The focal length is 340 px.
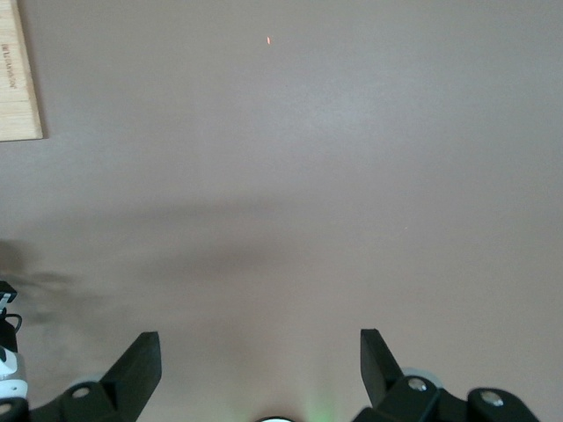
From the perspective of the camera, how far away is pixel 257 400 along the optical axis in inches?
27.56

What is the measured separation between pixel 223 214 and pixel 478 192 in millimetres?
468

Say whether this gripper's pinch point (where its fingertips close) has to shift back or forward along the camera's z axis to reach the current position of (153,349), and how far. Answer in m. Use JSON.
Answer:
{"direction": "back", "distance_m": 0.022}

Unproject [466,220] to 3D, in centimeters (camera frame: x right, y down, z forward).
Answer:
(33.9, 1.5, 62.6)

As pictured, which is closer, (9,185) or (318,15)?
(318,15)

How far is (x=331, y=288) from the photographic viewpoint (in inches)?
25.72

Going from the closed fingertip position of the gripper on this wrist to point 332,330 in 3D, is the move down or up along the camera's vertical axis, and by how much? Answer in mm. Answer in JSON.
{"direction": "down", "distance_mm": 172}

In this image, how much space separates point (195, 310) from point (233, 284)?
0.308ft

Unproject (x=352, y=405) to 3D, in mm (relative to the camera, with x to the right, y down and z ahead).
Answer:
(142, 401, 700)

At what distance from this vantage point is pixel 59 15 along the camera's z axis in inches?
22.41

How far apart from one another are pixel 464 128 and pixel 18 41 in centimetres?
77.9

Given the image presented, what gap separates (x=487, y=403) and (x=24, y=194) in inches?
29.92

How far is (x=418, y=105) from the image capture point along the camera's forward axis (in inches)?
23.23

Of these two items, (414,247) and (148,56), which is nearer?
(148,56)

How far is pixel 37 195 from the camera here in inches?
24.59

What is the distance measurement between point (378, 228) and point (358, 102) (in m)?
0.229

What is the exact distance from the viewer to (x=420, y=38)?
0.570 m

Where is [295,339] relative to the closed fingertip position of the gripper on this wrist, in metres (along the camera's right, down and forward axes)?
(0.033, 0.193, 0.510)

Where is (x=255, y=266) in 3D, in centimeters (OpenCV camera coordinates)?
(-5.3, 10.3, 64.7)

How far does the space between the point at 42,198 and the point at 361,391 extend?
2.382 ft

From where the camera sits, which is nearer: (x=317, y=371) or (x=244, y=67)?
(x=244, y=67)

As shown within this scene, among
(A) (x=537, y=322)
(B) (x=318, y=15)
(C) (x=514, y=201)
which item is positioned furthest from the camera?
(A) (x=537, y=322)

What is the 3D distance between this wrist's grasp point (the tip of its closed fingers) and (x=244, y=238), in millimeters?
477

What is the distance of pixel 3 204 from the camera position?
2.059 ft

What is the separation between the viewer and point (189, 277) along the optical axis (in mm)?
651

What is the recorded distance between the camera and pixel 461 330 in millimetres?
667

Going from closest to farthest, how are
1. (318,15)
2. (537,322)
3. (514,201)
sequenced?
(318,15) < (514,201) < (537,322)
